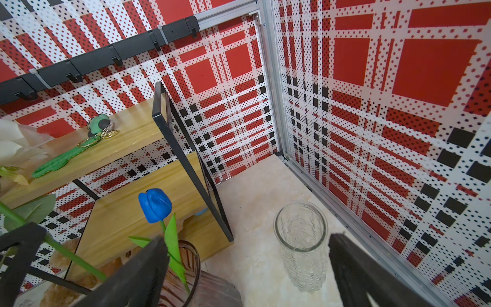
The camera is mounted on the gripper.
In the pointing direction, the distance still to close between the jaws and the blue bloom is 10.6 centimeters.
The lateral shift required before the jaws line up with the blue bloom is 11.9 centimeters to the left.
